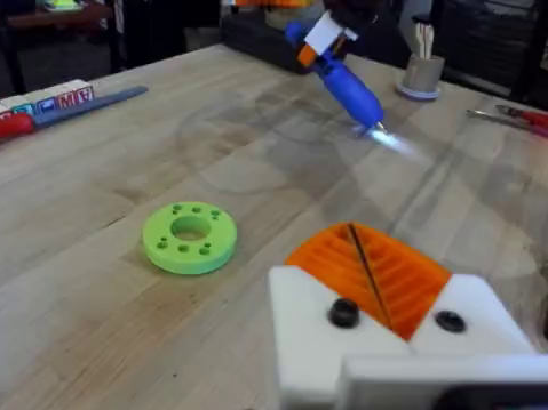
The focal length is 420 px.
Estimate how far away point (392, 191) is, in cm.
51.7
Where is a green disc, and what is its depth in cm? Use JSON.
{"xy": [190, 230], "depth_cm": 41.6}
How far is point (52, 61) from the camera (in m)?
3.108
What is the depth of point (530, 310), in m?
0.380
